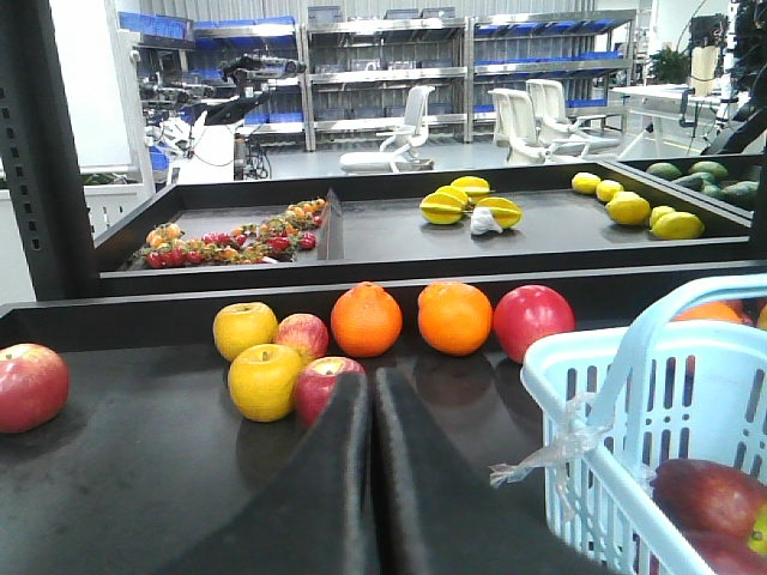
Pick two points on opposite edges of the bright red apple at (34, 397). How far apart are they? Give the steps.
Actual size: about 8.5 cm
Opposite edges: (34, 344), (34, 427)
Size in pixels = 427 - 344 = 83 px
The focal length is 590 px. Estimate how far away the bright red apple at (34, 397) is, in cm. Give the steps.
Distance = focal length * actual size / size in pixels = 590 * 8.5 / 83 = 60.4 cm
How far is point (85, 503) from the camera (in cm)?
51.8
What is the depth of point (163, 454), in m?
0.58
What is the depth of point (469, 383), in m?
0.69
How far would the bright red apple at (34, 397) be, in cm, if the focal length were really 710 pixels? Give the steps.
Distance = focal length * actual size / size in pixels = 710 * 8.5 / 83 = 72.7 cm
